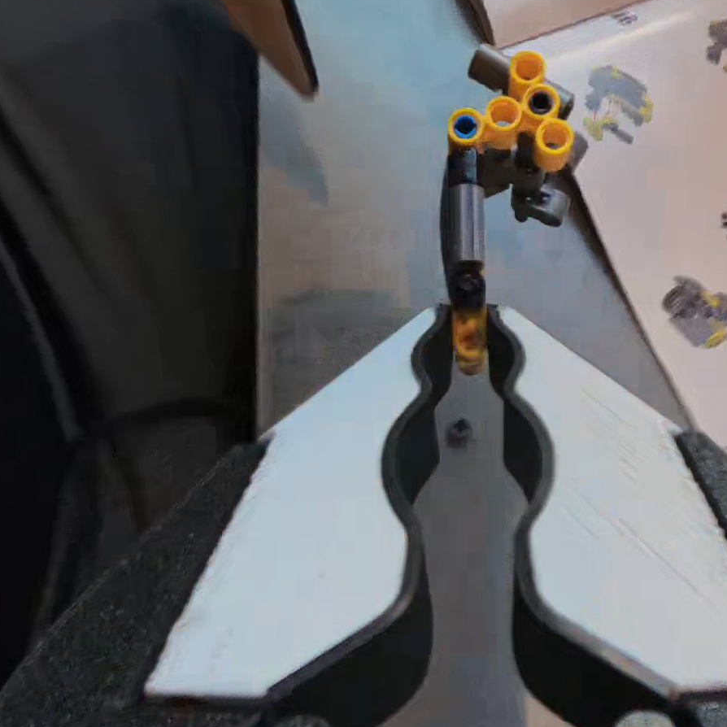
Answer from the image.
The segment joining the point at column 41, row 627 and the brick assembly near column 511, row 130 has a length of 27.0 centimetres.
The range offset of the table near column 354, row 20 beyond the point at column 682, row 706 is 20.0 centimetres.
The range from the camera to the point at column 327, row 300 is 23.3 centimetres.
